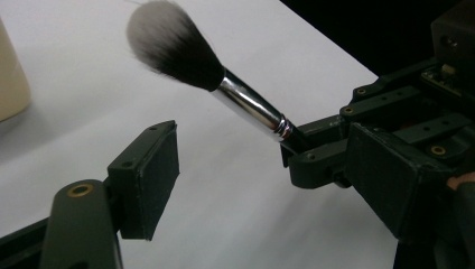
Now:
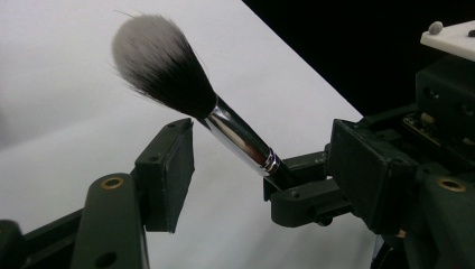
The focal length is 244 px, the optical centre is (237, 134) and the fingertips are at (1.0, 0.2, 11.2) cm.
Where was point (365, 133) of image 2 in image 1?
[381, 95]
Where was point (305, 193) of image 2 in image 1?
[320, 154]
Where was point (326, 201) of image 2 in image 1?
[341, 160]
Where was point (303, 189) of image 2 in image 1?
[318, 151]
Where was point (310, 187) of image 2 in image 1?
[325, 149]
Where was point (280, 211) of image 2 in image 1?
[298, 174]
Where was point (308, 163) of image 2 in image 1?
[323, 126]
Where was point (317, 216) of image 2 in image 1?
[334, 175]
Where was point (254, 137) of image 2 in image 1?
[265, 105]
